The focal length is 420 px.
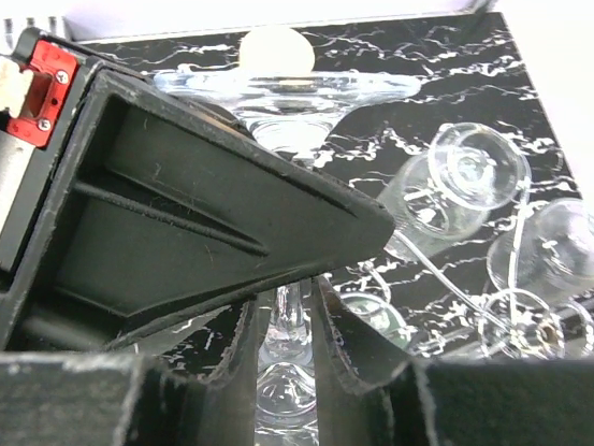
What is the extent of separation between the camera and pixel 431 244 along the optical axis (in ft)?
0.99

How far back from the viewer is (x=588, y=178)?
0.67m

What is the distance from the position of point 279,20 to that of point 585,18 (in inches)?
18.30

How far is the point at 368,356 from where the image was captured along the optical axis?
78mm

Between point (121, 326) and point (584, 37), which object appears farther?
point (584, 37)

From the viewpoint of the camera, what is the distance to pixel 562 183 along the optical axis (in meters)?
0.68

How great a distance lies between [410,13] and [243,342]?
0.80 meters

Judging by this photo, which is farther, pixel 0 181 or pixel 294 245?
pixel 294 245

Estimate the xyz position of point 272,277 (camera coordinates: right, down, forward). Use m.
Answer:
(-0.007, 0.015, 0.113)

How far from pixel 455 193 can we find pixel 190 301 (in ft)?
0.63

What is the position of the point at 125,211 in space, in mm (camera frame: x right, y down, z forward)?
(-40, -3, 98)

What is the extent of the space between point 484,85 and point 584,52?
0.14 m

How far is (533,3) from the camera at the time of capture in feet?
2.33

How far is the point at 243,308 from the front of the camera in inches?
4.22

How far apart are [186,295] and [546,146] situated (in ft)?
2.47

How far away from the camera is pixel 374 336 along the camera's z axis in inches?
3.50

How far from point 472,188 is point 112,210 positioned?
0.21 m

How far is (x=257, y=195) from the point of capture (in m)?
0.10

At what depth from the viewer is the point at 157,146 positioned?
9.6 cm

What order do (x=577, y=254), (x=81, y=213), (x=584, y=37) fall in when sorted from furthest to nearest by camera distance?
(x=584, y=37)
(x=577, y=254)
(x=81, y=213)

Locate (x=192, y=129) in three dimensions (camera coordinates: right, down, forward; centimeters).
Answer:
(-2.2, -2.0, 8.9)

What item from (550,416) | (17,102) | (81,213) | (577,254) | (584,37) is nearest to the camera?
(550,416)

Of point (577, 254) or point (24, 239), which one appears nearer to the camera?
point (24, 239)
